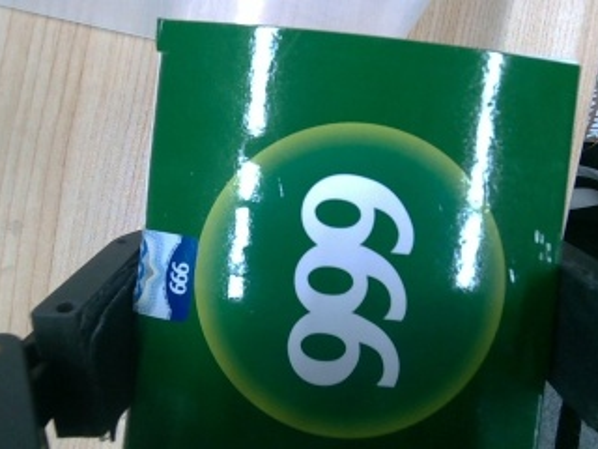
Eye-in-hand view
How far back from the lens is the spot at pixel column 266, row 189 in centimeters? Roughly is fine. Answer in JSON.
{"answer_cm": 7}
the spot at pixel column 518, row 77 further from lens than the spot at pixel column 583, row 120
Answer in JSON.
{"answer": false}
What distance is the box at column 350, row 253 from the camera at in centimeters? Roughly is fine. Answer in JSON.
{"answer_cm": 7}
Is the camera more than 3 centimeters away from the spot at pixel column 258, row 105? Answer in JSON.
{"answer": true}
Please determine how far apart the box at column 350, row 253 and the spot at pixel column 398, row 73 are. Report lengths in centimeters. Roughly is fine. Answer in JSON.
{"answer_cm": 3}
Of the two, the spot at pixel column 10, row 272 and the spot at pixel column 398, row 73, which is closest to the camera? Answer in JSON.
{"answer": "spot at pixel column 398, row 73"}
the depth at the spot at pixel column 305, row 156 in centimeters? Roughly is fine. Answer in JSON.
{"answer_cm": 7}
